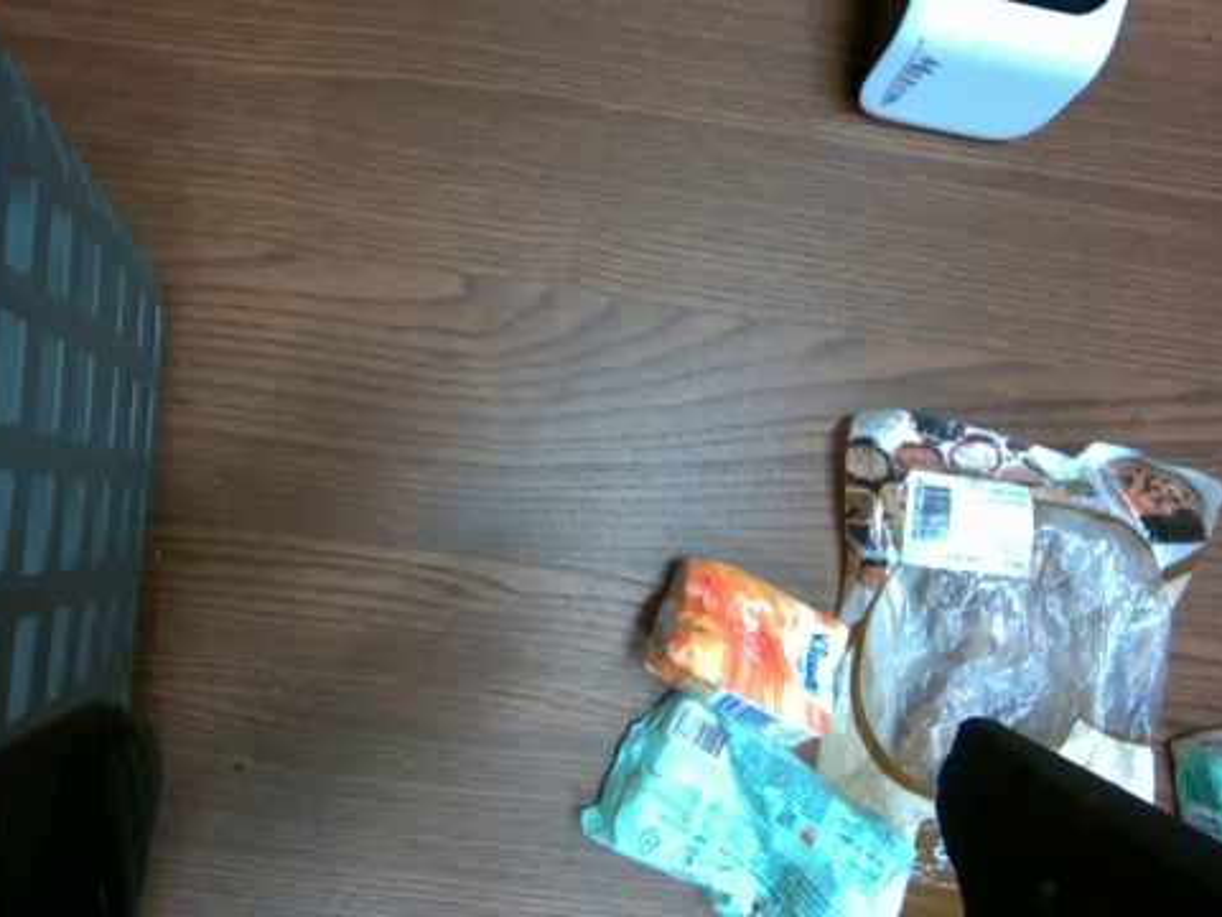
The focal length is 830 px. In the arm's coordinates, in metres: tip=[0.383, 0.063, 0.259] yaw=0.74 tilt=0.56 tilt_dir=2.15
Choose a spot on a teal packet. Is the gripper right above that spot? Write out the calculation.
Teal packet: at (719, 811)
Spot straight below the gripper: (480, 596)
Offset right in the picture ≈ 0.100 m
Offset up in the picture ≈ -0.088 m
Picture right, in the arm's axes = (cos(yaw), sin(yaw)) = (cos(0.74), sin(0.74)) = (0.738, 0.674)
Picture up, in the arm's axes = (-sin(yaw), cos(yaw)) = (-0.674, 0.738)
Move = offset right × picture right + offset up × picture up = 0.100 × (0.738, 0.674) + (-0.088) × (-0.674, 0.738) = (0.133, 0.002) m
New position = tip + move = (0.383, 0.063) + (0.133, 0.002) = (0.516, 0.065) m
Distance to move = √(0.133² + 0.002²) = 0.133 m
Lined up (within 0.02 m)? 0.133 ≥ 0.02, so no
